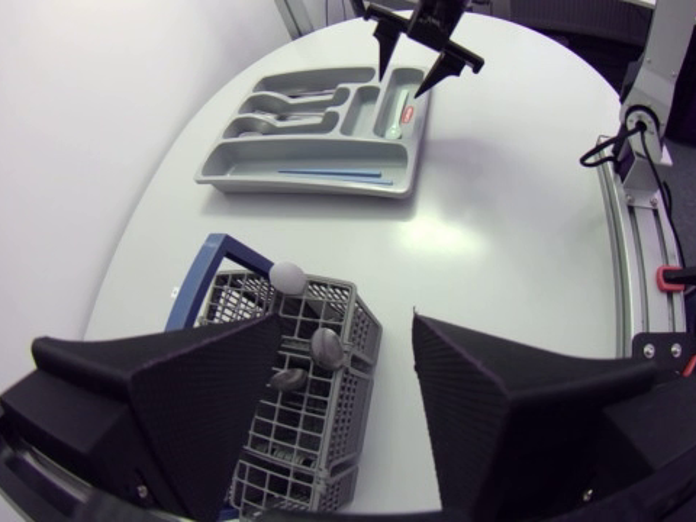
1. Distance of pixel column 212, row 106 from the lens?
~72.2 cm
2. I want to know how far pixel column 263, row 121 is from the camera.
~54.0 cm
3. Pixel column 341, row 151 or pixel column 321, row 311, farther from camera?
Pixel column 341, row 151
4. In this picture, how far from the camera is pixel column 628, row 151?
~26.5 cm
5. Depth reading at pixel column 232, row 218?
~51.0 cm
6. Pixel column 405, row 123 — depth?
~48.5 cm
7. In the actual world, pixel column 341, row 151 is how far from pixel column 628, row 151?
~39.8 cm
